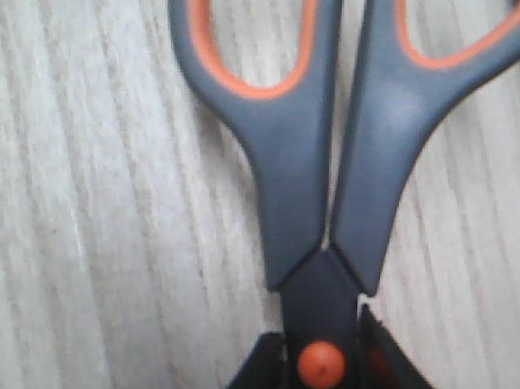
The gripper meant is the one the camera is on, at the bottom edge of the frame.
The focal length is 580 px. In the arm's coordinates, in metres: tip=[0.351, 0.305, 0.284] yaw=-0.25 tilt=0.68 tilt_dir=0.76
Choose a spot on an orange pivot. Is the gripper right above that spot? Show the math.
Orange pivot: at (323, 364)
Spot straight below the gripper: (330, 375)
Offset right in the picture ≈ -0.006 m
Offset up in the picture ≈ 0.003 m
Picture right, in the arm's axes = (cos(yaw), sin(yaw)) = (cos(-0.25), sin(-0.25)) = (0.969, -0.247)
Picture up, in the arm's axes = (-sin(yaw), cos(yaw)) = (0.247, 0.969)
Move = offset right × picture right + offset up × picture up = -0.006 × (0.969, -0.247) + 0.003 × (0.247, 0.969) = (-0.005, 0.004) m
New position = tip + move = (0.351, 0.305) + (-0.005, 0.004) = (0.346, 0.309) m
Length of the move = √((-0.005)² + 0.004²) = 0.006 m
Lined up (within 0.02 m)? 0.006 < 0.02, so yes
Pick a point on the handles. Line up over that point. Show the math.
Handles: at (308, 147)
Spot straight below the gripper: (330, 375)
Offset right in the picture ≈ -0.011 m
Offset up in the picture ≈ 0.042 m
Picture right, in the arm's axes = (cos(yaw), sin(yaw)) = (cos(-0.25), sin(-0.25)) = (0.969, -0.247)
Picture up, in the arm's axes = (-sin(yaw), cos(yaw)) = (0.247, 0.969)
Move = offset right × picture right + offset up × picture up = -0.011 × (0.969, -0.247) + 0.042 × (0.247, 0.969) = (0.000, 0.043) m
New position = tip + move = (0.351, 0.305) + (0.000, 0.043) = (0.351, 0.348) m
Length of the move = √(0.000² + 0.043²) = 0.043 m
Lined up to begin with (within 0.02 m)? 0.043 ≥ 0.02, so no
